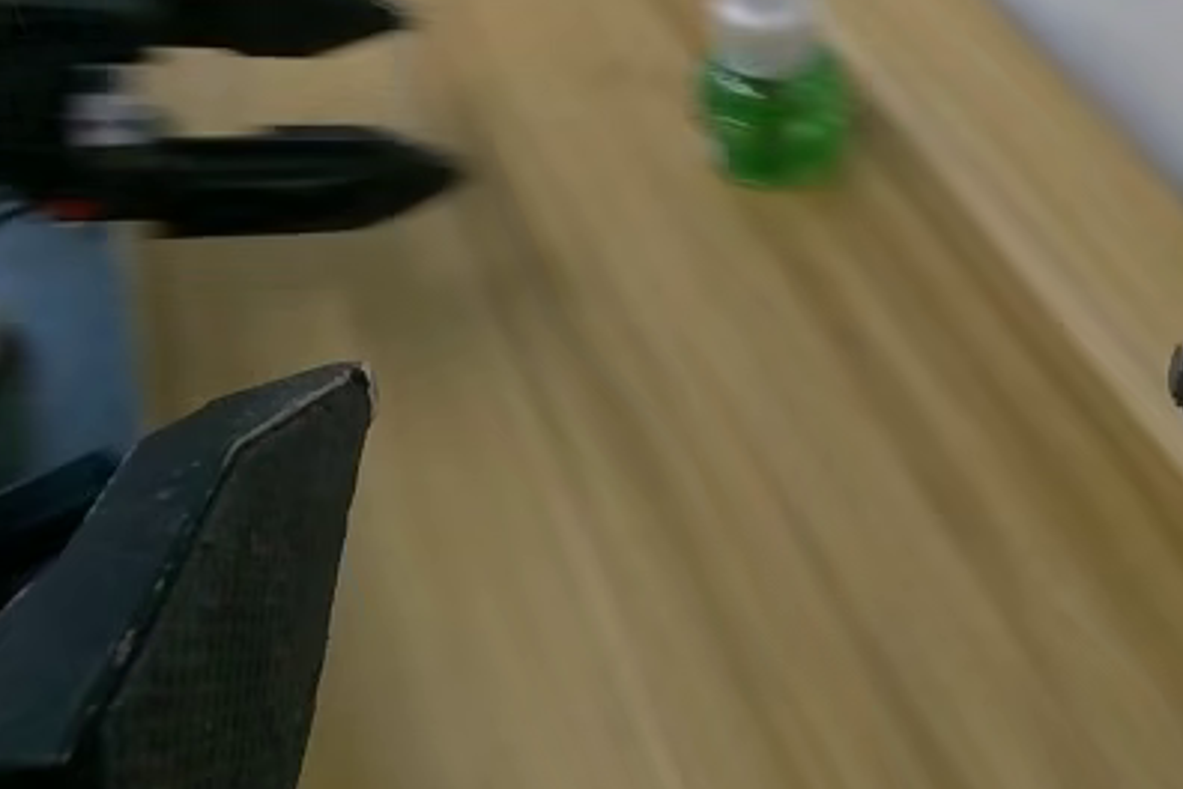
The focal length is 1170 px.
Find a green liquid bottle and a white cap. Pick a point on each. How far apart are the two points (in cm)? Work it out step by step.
Green liquid bottle: at (772, 82), depth ≈ 32.3 cm
White cap: at (763, 4), depth ≈ 31.3 cm
Gap in the image plane ≈ 2.0 cm
Depth gap = 32.3 − 31.3 = 1.0 cm
Straight-line distance = √(gap in the image plane² + depth gap²) = √(2.0² + 1.0²) = 2.2 cm
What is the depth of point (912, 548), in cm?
26.9
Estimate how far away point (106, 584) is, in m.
0.065
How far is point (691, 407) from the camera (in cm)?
29.8
